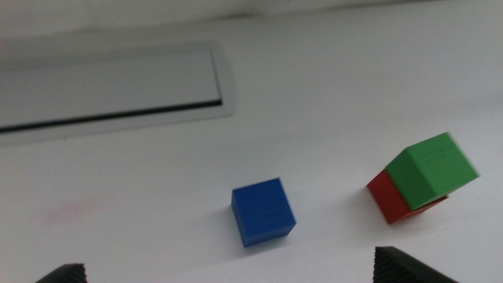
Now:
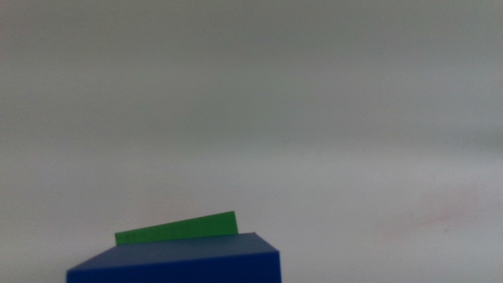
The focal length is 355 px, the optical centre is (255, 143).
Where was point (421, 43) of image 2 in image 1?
[481, 66]
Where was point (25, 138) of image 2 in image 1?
[287, 164]
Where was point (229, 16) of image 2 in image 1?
[375, 75]
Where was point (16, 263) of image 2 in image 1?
[307, 238]
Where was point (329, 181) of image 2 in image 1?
[468, 146]
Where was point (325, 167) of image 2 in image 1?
[462, 140]
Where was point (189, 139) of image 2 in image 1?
[379, 143]
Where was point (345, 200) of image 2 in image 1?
[481, 154]
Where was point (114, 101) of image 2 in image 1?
[330, 133]
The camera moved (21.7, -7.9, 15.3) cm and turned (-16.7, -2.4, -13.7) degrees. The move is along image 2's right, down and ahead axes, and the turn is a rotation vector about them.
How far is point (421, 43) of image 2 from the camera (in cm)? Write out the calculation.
In image 1: (481, 66)
Lens distortion: small
With the camera's turn undone = (481, 66) rotated by (16.7, 2.4, 13.7) degrees = (551, 12)
Parallax in x = 551 - 421 = 130 px
Pixels from centre = 551 - 255 = 296 px
Depth = (focal length × move right - pixels from centre × move ahead) / parallax = (355 × 21.7 - 296 × 15.3) / 130 = (7703.5 - 4528.8) / 130 = 3174.7 / 130 = 24.4 cm
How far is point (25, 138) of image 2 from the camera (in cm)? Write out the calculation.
In image 1: (287, 164)
Lens distortion: small
With the camera's turn undone = (287, 164) rotated by (16.7, 2.4, 13.7) degrees = (309, 69)
Parallax in x = 309 - 25 = 284 px
Pixels from centre = 309 - 255 = 54 px
Depth = (focal length × move right - pixels from centre × move ahead) / parallax = (355 × 21.7 - 54 × 15.3) / 284 = (7703.5 - 826.2) / 284 = 6877.3 / 284 = 24.2 cm
